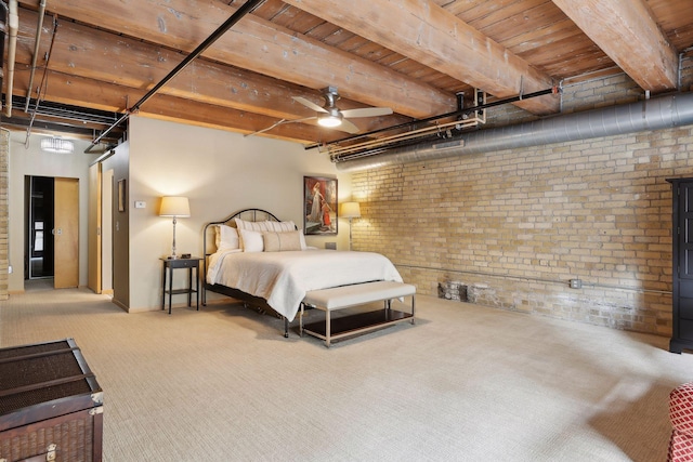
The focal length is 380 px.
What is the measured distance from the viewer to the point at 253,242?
595 centimetres

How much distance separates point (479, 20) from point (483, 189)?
3.03 m

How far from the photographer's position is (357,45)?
155 inches

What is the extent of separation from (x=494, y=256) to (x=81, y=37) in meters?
5.68

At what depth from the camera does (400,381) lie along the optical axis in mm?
3068

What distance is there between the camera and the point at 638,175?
4520 millimetres

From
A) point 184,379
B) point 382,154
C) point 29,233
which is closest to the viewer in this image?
point 184,379

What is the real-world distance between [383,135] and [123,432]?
19.3 ft

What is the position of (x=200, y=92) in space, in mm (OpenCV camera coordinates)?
(-1671, -1590, 4406)

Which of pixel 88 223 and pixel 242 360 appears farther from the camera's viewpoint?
pixel 88 223

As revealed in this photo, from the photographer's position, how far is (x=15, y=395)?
1285 mm

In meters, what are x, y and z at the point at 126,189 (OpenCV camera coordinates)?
(-3.26, -0.61, 5.68)

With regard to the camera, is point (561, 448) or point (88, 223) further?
point (88, 223)

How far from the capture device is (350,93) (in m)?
4.29

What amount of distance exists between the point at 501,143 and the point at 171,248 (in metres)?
5.16

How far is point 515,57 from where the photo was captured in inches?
162

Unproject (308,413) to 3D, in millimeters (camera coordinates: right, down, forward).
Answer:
(-255, 1212, 2543)

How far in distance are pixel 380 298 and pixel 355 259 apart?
2.53 ft

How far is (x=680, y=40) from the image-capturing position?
389 centimetres

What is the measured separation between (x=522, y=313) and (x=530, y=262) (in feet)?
2.43

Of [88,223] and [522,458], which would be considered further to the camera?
[88,223]

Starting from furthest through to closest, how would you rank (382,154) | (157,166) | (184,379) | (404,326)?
(382,154) → (157,166) → (404,326) → (184,379)

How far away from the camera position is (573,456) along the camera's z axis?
2096 mm
